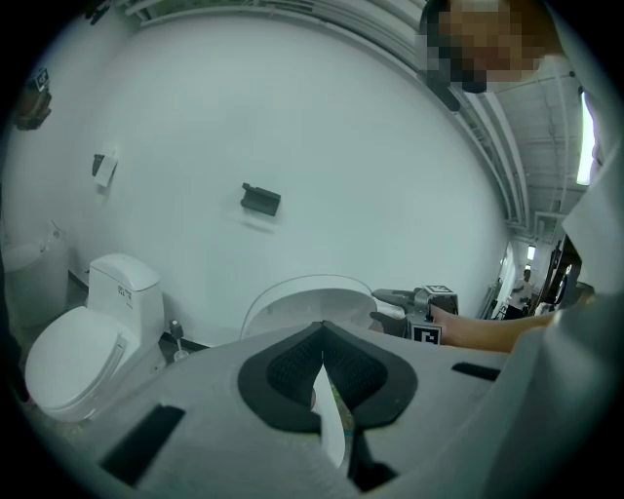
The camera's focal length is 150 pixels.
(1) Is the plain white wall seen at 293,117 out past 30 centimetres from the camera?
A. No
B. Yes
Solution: B
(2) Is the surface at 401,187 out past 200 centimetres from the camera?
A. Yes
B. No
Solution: B
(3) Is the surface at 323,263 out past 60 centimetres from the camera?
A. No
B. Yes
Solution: B
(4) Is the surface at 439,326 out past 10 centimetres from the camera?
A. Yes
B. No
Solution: A
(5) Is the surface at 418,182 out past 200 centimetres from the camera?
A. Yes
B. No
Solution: B
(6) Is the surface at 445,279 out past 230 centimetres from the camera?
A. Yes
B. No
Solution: B
